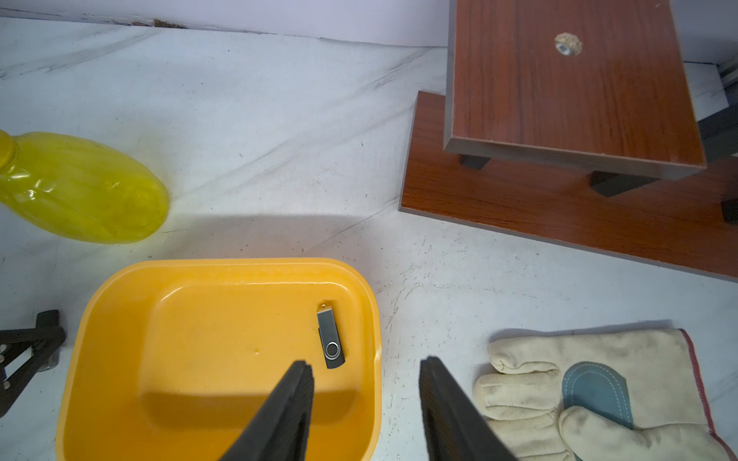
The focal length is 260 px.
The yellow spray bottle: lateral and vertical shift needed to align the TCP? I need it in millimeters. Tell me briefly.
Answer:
I'd say 246 mm to the left and 17 mm up.
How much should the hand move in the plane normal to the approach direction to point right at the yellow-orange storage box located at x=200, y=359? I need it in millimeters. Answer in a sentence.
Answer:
Move the gripper 170 mm to the left and 143 mm down.
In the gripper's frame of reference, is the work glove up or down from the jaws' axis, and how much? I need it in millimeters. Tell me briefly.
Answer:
Looks like 178 mm down.
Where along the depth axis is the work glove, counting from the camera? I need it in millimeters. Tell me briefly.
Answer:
Somewhere near 263 mm.
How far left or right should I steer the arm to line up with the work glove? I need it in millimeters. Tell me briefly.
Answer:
That's 238 mm to the right.
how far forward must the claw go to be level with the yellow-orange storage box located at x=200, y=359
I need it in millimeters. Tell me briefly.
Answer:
Something like 116 mm.
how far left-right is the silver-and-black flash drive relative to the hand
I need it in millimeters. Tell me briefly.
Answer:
For the silver-and-black flash drive: 37 mm to the left.
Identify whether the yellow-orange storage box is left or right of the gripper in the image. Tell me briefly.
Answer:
I'm going with left.
